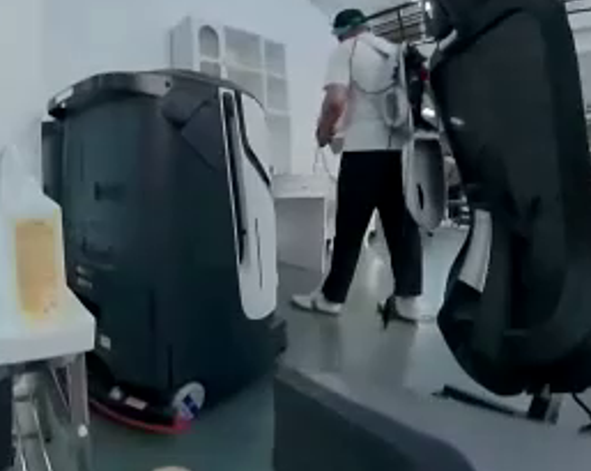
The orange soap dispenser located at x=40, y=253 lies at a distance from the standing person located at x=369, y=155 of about 1.530 metres.
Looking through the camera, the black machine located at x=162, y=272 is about 0.854 metres away.
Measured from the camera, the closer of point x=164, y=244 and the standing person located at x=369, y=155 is point x=164, y=244.
